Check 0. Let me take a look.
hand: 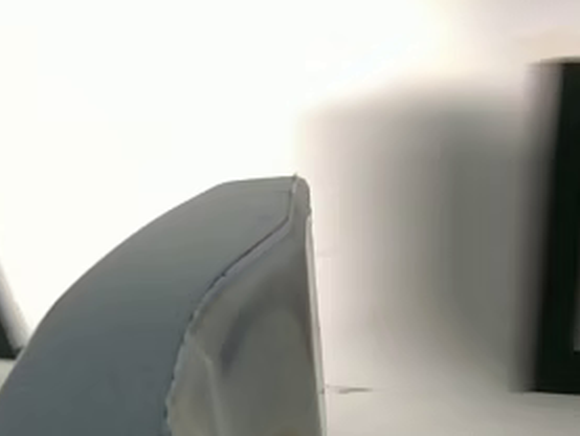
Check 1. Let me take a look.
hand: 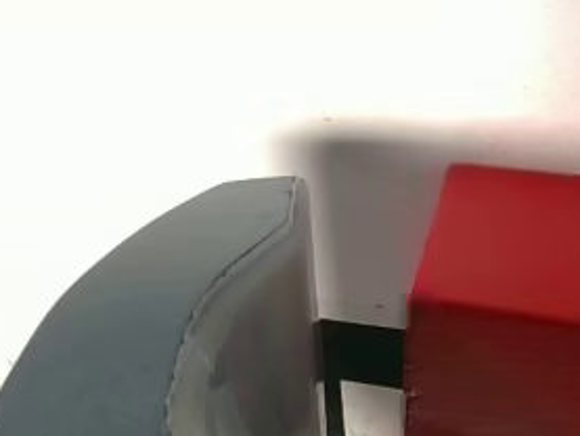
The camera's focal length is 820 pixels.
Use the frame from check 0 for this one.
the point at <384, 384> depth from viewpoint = 26.1 cm
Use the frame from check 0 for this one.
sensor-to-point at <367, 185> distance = 22.6 cm
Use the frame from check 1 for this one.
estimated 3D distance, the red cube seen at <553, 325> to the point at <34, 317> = 14.5 cm
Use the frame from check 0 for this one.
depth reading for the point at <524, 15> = 19.4 cm
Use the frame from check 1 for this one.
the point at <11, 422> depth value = 8.0 cm
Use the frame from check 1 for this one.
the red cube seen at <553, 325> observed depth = 10.9 cm
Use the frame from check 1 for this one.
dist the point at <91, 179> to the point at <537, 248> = 9.9 cm
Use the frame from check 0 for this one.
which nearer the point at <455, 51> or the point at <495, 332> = The point at <455, 51>
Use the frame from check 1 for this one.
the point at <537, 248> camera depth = 12.2 cm
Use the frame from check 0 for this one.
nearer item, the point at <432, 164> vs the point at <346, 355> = The point at <432, 164>
